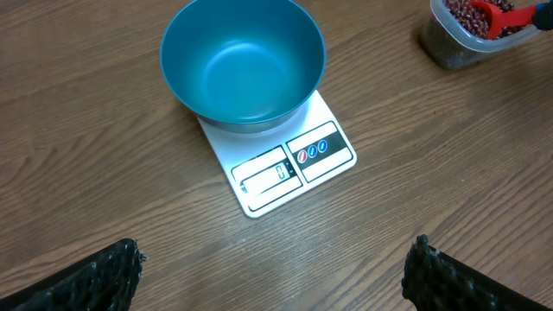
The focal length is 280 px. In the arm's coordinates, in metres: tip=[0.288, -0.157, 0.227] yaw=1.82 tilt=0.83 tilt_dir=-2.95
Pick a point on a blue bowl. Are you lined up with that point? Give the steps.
Blue bowl: pixel (244, 63)
Where the gripper would land if it went straight down: (262, 261)
Gap right in the picture ≈ -0.030 m
Gap up in the picture ≈ 0.231 m
Picture right, in the arm's axes = (cos(yaw), sin(yaw)) = (cos(1.82), sin(1.82)) = (-0.247, 0.969)
Picture up, in the arm's axes = (-sin(yaw), cos(yaw)) = (-0.969, -0.247)
Move = gap right × picture right + gap up × picture up = -0.030 × (-0.247, 0.969) + 0.231 × (-0.969, -0.247) = (-0.216, -0.086) m
Target = tip + move = (0.288, -0.157) + (-0.216, -0.086) = (0.072, -0.243) m
Distance to move = √((-0.216)² + (-0.086)²) = 0.232 m
Lined up (within 0.02 m)? 0.232 ≥ 0.02, so no
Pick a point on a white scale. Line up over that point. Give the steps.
White scale: pixel (289, 168)
Where the gripper would land if it went straight down: (262, 261)
Gap right in the picture ≈ 0.029 m
Gap up in the picture ≈ 0.102 m
Picture right, in the arm's axes = (cos(yaw), sin(yaw)) = (cos(1.82), sin(1.82)) = (-0.247, 0.969)
Picture up, in the arm's axes = (-sin(yaw), cos(yaw)) = (-0.969, -0.247)
Move = gap right × picture right + gap up × picture up = 0.029 × (-0.247, 0.969) + 0.102 × (-0.969, -0.247) = (-0.106, 0.003) m
Target = tip + move = (0.288, -0.157) + (-0.106, 0.003) = (0.182, -0.154) m
Distance to move = √((-0.106)² + 0.003²) = 0.106 m
Lined up before the move (within 0.02 m)? 0.106 ≥ 0.02, so no
